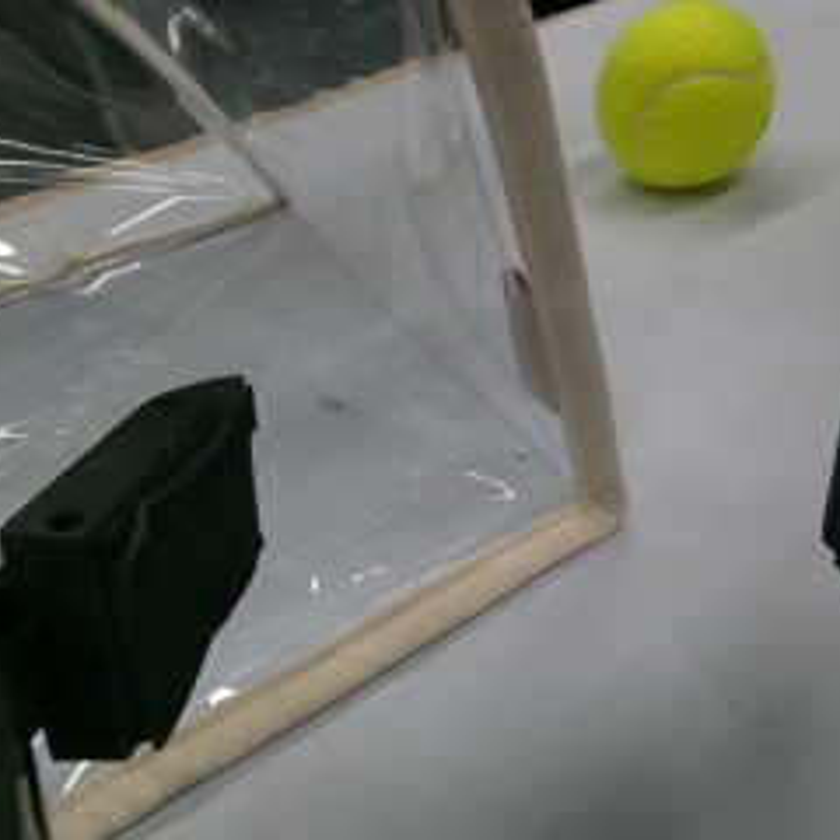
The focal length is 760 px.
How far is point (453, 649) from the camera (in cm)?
15.9
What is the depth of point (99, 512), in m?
0.070
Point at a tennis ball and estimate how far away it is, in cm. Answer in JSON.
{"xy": [687, 68], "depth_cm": 26.1}
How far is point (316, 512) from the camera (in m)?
0.195
